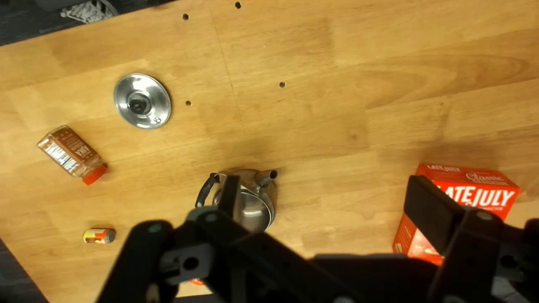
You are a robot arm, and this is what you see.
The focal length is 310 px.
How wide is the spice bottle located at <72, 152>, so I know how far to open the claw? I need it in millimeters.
Around 56 millimeters.
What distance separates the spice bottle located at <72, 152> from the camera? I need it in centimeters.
Around 53 centimeters.
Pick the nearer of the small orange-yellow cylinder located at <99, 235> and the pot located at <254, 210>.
The pot.
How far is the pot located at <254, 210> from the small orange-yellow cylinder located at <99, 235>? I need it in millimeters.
Around 349 millimeters.
